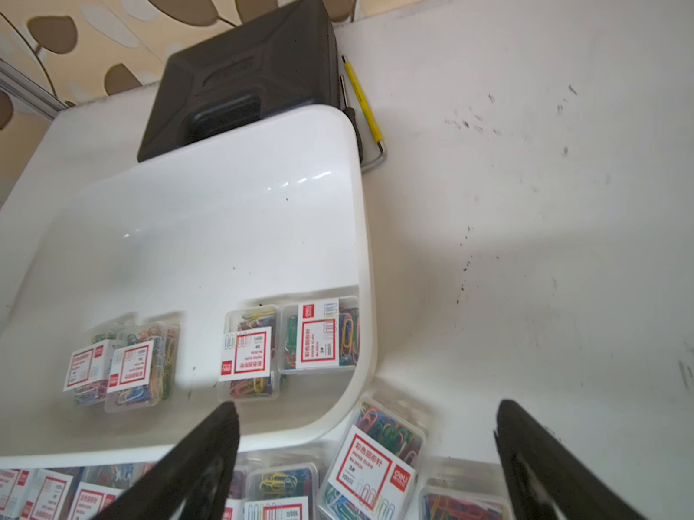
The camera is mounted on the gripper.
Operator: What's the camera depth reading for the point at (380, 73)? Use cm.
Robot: around 35.5 cm
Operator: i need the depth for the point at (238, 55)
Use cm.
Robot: around 34.7 cm
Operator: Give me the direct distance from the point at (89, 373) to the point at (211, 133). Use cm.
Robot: around 26.2 cm
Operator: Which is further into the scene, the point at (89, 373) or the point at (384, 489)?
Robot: the point at (89, 373)
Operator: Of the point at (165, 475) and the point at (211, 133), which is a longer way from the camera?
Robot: the point at (211, 133)
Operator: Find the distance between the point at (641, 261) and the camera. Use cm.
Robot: around 19.3 cm
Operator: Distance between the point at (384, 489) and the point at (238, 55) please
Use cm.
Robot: around 42.1 cm
